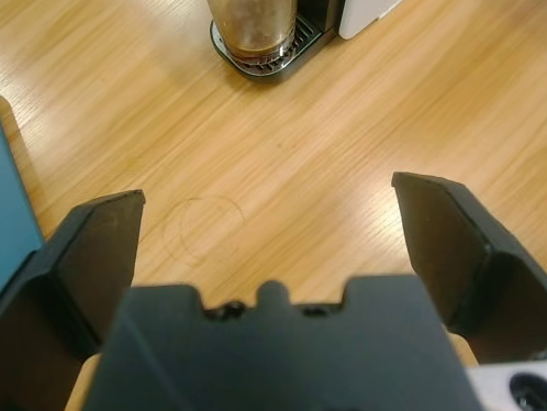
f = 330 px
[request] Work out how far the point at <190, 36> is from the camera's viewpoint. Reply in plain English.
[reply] It's about 0.312 m away.
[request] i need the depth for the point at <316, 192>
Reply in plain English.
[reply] Around 0.280 m.
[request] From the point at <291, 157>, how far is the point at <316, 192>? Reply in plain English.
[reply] That's roughly 0.038 m.
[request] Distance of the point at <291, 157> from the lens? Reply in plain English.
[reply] 0.287 m.
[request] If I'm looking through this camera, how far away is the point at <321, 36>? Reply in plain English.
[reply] It's 0.282 m away.
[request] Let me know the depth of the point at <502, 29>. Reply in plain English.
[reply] 0.302 m or so.
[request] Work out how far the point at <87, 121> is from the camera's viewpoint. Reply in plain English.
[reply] Depth: 0.299 m.
